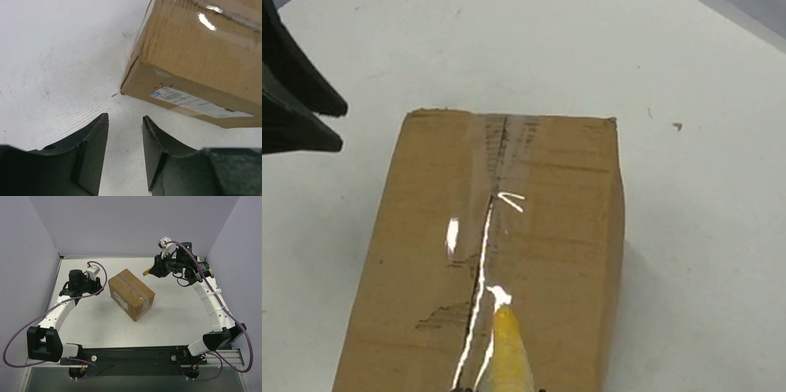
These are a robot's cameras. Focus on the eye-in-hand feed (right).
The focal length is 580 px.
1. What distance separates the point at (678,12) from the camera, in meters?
0.614m
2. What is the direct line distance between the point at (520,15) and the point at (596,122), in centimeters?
32.2cm
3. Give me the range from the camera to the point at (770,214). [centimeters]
50.5cm
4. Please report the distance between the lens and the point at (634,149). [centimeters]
55.2cm
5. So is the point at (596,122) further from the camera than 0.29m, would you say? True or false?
true
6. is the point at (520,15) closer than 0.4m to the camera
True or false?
false
